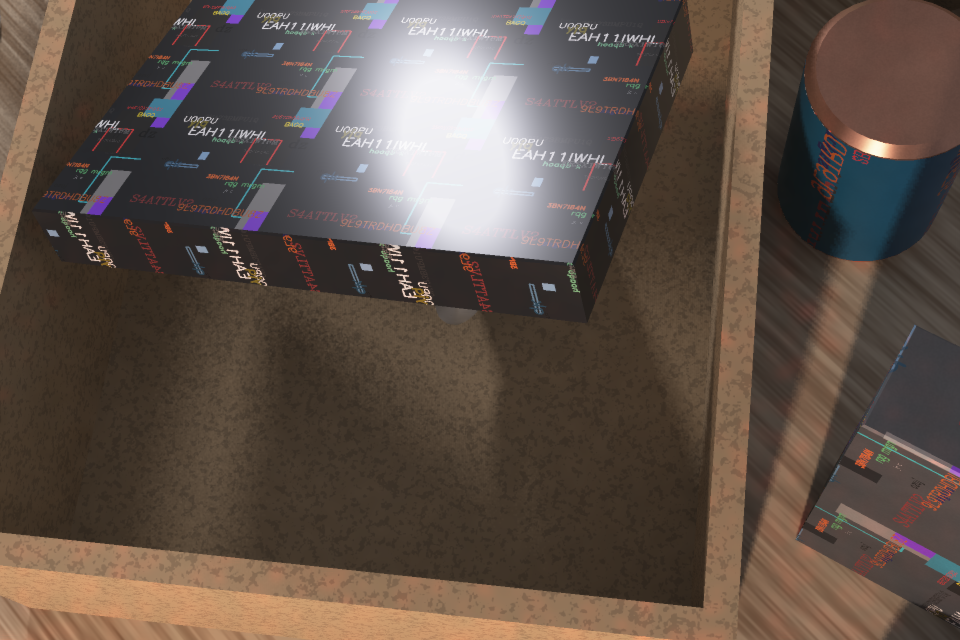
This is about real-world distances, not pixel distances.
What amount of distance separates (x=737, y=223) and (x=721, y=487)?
0.334ft

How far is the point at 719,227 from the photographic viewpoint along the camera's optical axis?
0.620m

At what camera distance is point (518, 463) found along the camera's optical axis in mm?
622

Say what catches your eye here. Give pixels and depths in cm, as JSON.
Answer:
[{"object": "box", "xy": [382, 149], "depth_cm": 51.9}]

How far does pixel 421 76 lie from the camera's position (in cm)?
54.5

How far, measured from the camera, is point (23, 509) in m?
0.580

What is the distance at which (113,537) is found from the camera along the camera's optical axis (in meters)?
0.627

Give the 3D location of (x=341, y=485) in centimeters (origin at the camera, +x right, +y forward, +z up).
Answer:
(-6.2, 62.6, -7.4)

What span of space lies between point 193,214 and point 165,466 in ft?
0.539

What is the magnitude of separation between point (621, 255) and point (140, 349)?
23.0 cm

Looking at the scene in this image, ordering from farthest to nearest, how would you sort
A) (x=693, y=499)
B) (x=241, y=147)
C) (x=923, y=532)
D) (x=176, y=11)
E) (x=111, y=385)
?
(x=176, y=11), (x=111, y=385), (x=693, y=499), (x=241, y=147), (x=923, y=532)

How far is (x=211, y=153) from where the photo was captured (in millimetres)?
539

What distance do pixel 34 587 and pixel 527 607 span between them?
20.4cm

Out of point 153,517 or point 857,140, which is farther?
point 153,517

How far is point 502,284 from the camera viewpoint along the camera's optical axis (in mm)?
476

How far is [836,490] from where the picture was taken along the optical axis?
51.1cm

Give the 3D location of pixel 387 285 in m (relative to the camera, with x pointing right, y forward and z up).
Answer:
(-0.033, 0.498, 0.012)
